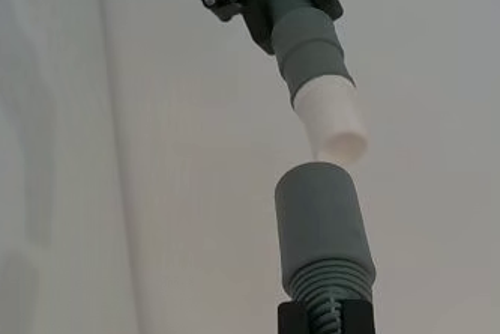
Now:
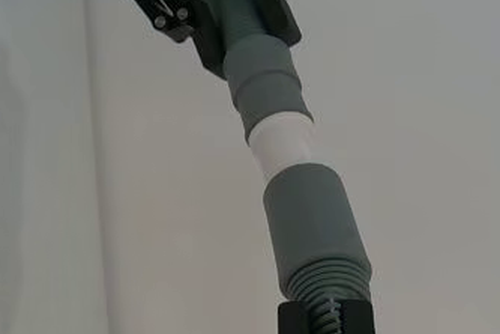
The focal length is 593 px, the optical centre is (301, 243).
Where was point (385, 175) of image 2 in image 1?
[398, 167]
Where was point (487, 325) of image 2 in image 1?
out of view
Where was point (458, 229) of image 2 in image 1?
[472, 218]
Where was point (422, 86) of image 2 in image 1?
[432, 81]
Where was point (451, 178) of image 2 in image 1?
[462, 169]
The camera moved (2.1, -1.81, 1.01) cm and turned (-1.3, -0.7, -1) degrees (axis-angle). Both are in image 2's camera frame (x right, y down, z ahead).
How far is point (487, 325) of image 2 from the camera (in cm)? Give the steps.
Match in image 1: out of view, so can't triangulate
Depth by eye ~ 45.0 cm
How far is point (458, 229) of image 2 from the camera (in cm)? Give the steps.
Match in image 1: (472, 218)
Lens distortion: small
With the camera's turn undone = (472, 218) rotated by (1.3, 0.7, 1) degrees = (481, 207)
Shift in x = 481 - 458 = 23 px
Pixels from centre = 481 - 301 = 180 px
Depth = (focal length * move right - pixels from centre * move ahead) / shift = (593 * 2.1 - 180 * 1.01) / 23 = (1245.3 - 181.8) / 23 = 1063.5 / 23 = 46.2 cm
